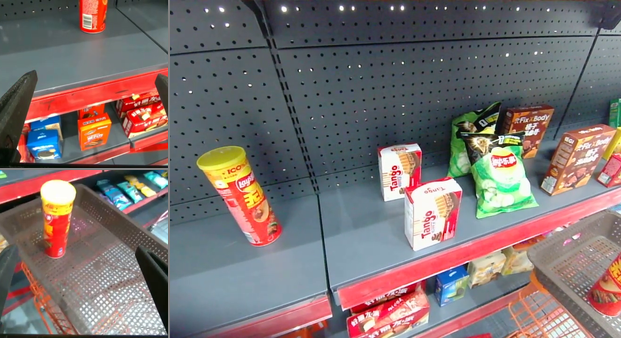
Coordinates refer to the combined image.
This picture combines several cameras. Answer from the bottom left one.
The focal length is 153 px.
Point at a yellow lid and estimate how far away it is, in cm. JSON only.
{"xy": [58, 191], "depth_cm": 29.8}
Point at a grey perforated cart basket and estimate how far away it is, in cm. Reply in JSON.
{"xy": [119, 277], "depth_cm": 44.6}
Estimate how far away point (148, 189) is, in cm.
114.4
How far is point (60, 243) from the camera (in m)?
0.399
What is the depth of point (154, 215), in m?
1.704
